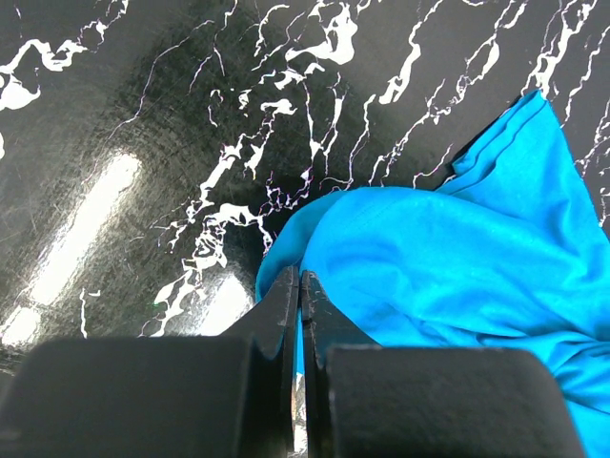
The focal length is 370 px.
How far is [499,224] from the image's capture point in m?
0.28

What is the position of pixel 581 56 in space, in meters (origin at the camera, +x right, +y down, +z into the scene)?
(0.239, -0.152, 0.319)

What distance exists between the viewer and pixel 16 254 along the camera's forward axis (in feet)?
0.69

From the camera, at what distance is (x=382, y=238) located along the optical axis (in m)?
0.25

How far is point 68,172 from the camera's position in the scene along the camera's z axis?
21.4 cm

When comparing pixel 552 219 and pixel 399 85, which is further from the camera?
pixel 552 219

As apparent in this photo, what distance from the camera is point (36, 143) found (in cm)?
20.8

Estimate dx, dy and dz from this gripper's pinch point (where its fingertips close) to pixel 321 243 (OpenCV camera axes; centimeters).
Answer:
(1.1, -1.2, 8.0)

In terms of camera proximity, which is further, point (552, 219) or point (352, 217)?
point (552, 219)

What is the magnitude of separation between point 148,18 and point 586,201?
37.1cm

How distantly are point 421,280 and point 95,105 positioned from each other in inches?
9.51

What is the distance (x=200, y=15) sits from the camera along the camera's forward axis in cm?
22.6

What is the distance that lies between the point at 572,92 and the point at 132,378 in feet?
1.32

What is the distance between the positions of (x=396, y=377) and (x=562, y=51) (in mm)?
380

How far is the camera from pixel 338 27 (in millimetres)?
252

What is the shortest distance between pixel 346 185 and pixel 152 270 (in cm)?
14.3

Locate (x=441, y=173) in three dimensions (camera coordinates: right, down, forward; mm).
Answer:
(106, -46, 290)

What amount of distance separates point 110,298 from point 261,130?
5.62 inches

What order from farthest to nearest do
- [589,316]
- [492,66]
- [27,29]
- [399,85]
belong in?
[589,316], [492,66], [399,85], [27,29]

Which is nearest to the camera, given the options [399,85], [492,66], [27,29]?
[27,29]

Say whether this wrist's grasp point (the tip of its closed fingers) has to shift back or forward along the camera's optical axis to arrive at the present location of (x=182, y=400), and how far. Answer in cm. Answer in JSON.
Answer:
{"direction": "back", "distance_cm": 11.5}

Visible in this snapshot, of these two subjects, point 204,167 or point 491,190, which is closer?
point 204,167

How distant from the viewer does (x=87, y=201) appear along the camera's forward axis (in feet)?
0.72

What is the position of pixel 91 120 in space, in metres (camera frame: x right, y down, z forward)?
(-0.126, -0.065, 0.215)

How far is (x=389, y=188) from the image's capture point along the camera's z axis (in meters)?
0.25

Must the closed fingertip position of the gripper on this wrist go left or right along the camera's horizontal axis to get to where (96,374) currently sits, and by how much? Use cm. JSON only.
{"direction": "left", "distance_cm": 1.6}

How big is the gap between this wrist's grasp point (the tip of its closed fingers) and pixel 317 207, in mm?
77
